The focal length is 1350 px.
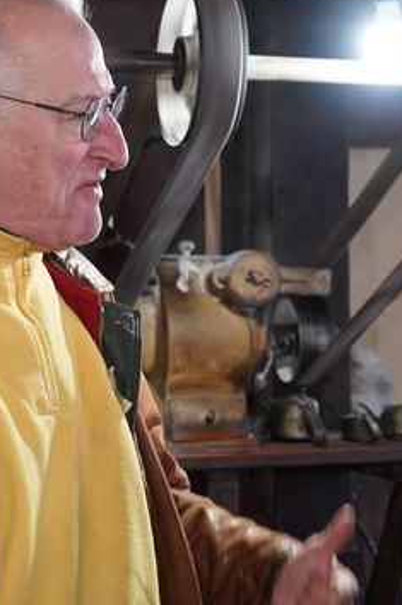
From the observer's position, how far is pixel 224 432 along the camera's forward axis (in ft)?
11.6

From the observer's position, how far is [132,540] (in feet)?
6.33

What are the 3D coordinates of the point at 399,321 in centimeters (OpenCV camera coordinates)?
(86, 8, 583)

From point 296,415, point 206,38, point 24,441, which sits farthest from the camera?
point 296,415

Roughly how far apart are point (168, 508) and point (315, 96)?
246 cm

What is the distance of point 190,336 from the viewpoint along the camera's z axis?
3.53 metres

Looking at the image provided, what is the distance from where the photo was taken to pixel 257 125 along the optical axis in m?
4.29

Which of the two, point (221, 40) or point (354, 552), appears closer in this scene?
point (221, 40)

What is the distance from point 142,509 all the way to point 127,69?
114 centimetres

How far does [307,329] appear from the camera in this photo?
3.76 m

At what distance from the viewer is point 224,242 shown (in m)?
4.42

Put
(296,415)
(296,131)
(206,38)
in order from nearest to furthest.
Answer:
(206,38) < (296,415) < (296,131)

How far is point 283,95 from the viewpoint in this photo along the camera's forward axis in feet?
13.9

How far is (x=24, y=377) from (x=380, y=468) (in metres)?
2.13

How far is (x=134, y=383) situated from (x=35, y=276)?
22 centimetres

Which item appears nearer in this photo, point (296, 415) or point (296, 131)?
point (296, 415)

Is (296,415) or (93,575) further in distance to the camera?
(296,415)

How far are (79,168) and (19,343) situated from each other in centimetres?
28

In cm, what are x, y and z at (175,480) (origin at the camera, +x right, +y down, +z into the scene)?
(-4, 30, 224)

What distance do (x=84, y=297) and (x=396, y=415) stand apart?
5.59 feet

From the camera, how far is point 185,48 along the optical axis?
111 inches

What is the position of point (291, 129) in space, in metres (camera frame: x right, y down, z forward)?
(0.28, -0.54, 4.23)

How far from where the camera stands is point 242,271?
354 centimetres
